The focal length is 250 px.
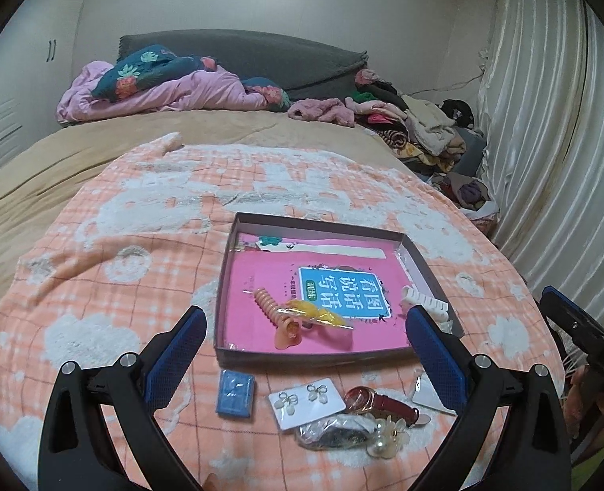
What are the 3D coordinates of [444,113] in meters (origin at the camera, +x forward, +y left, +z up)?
(1.605, -1.205, 1.117)

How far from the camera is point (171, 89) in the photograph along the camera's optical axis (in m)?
1.024

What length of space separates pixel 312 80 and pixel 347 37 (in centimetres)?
58.8

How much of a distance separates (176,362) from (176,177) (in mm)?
521

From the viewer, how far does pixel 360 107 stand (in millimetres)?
1572

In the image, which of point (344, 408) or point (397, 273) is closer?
point (344, 408)

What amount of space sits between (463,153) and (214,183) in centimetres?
190.0

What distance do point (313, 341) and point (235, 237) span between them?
0.201 meters

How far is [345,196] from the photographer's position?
22.99 inches

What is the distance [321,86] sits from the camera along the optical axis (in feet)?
5.633

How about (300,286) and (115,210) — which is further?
(115,210)

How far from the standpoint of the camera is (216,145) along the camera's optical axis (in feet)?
2.297

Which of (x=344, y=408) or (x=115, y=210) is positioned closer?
(x=344, y=408)

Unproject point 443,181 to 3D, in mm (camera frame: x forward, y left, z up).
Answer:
(1509, -1012, 453)

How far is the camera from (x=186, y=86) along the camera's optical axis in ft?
3.475

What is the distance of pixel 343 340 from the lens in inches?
10.72

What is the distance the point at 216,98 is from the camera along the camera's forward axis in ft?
3.780
